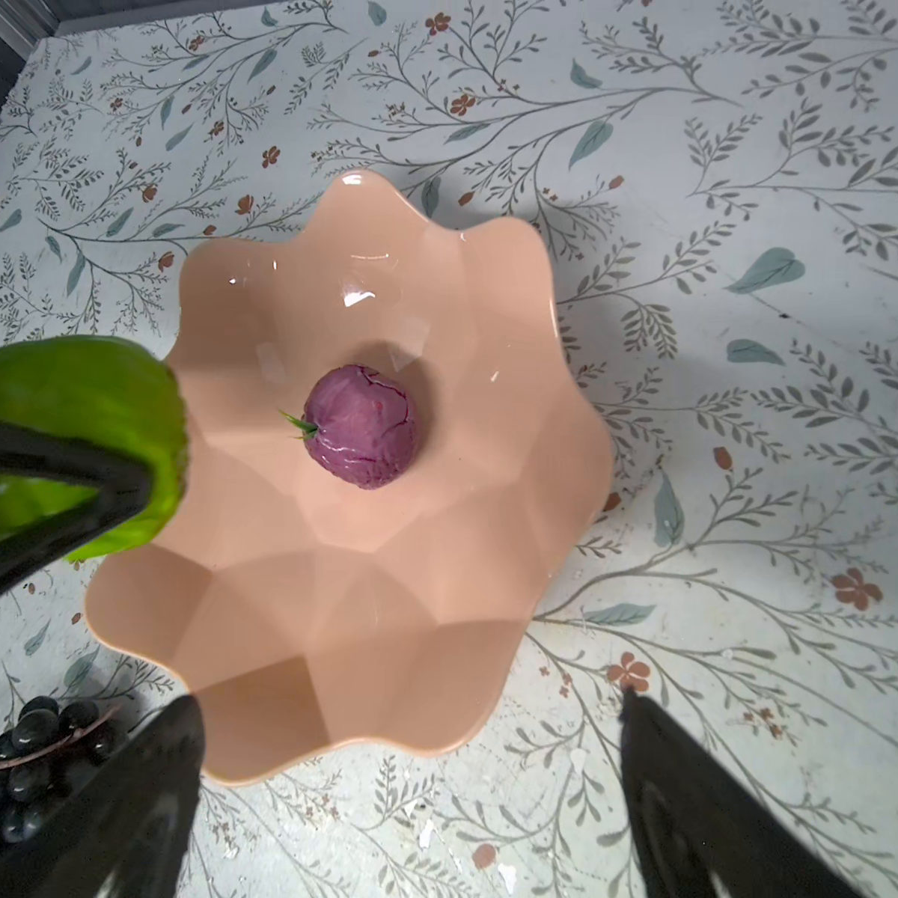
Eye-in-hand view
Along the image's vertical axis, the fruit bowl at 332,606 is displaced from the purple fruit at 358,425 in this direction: down.
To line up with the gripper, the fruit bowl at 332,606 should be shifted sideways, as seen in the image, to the right.
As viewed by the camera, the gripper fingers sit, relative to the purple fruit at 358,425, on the right.
